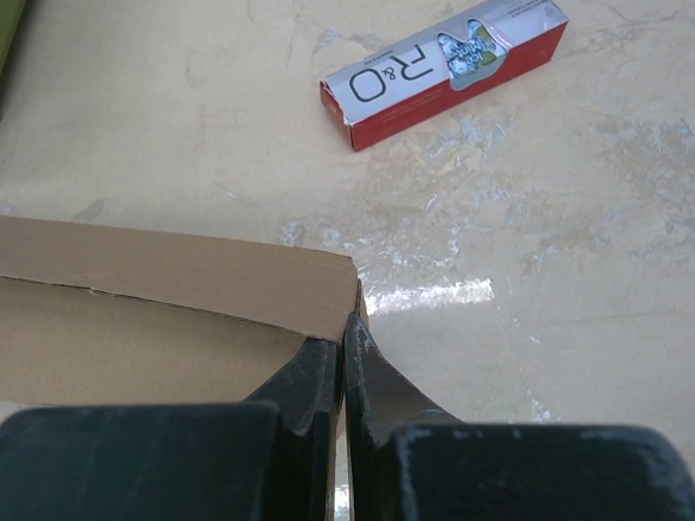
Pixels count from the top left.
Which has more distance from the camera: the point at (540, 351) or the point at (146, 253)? the point at (540, 351)
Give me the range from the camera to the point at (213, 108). around 39.4 centimeters
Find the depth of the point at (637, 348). around 33.5 centimeters
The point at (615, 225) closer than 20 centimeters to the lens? no
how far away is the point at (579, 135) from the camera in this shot around 37.5 centimeters
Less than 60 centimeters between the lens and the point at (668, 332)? yes
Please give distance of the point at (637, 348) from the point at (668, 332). around 2.6 centimeters
